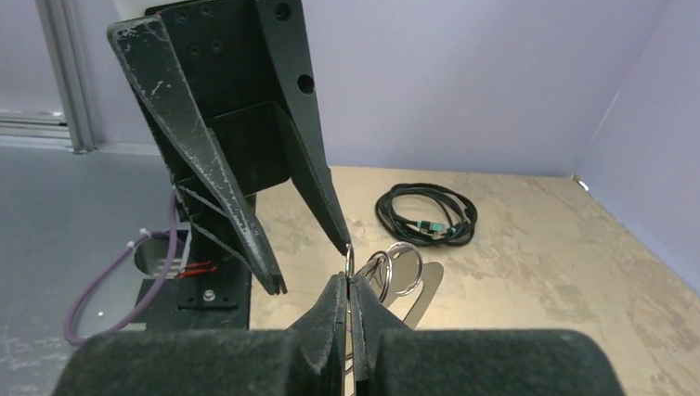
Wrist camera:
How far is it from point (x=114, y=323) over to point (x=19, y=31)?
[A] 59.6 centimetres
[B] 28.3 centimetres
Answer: [A]
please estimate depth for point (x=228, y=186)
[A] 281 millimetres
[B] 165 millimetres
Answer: [B]
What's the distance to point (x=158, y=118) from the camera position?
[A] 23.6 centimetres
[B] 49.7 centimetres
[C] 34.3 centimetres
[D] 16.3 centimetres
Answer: [D]
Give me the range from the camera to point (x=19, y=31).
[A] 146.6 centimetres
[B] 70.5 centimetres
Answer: [B]
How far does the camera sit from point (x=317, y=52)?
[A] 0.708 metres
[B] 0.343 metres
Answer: [A]
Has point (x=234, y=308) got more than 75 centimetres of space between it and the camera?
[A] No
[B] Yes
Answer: [A]
